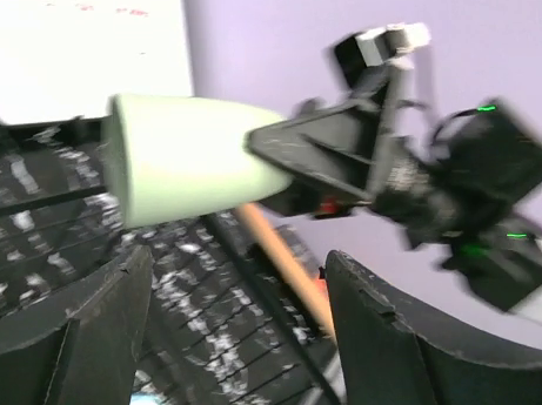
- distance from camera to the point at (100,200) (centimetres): 61.0
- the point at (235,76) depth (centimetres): 88.0
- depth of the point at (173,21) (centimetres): 82.2
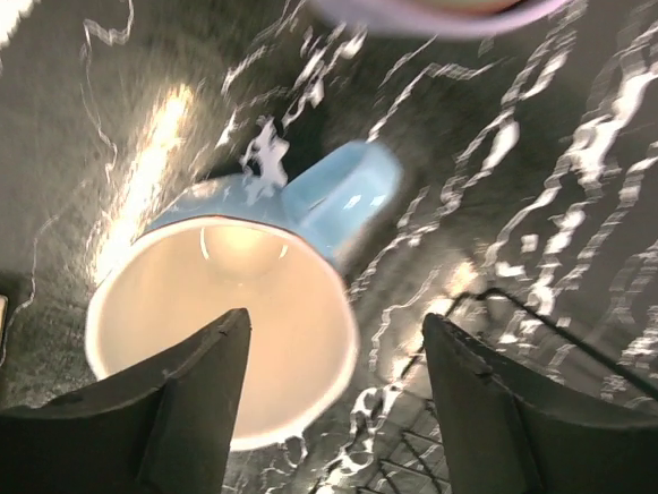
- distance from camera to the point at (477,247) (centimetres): 26.2
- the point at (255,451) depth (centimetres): 29.5
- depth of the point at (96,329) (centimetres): 13.3
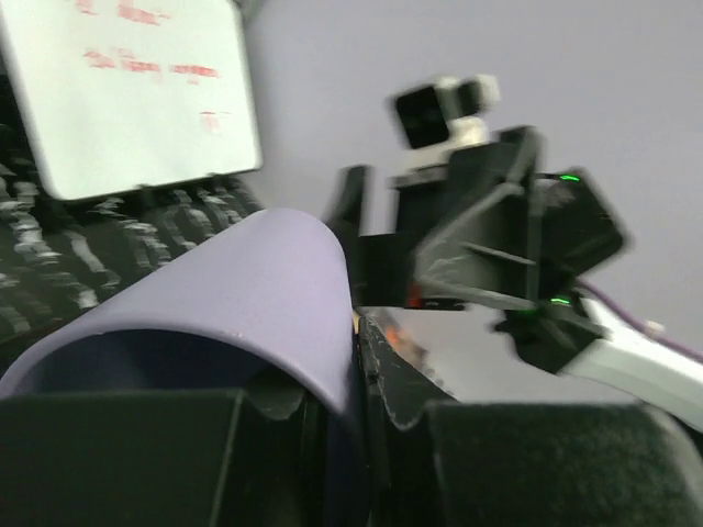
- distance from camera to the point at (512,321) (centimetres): 33.6
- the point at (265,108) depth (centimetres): 83.5
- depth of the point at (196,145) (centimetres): 66.8
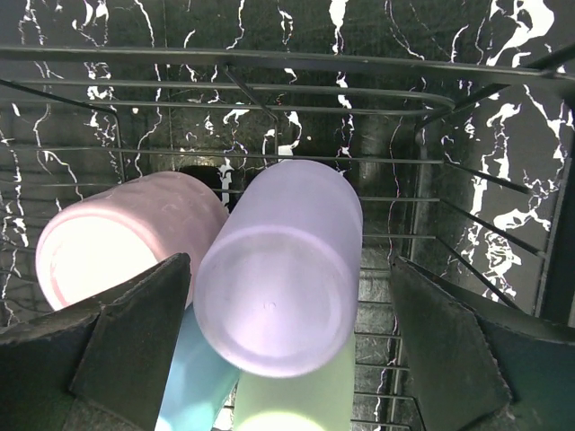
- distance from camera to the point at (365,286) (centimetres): 28.1
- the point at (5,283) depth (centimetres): 31.8
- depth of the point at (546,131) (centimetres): 24.2
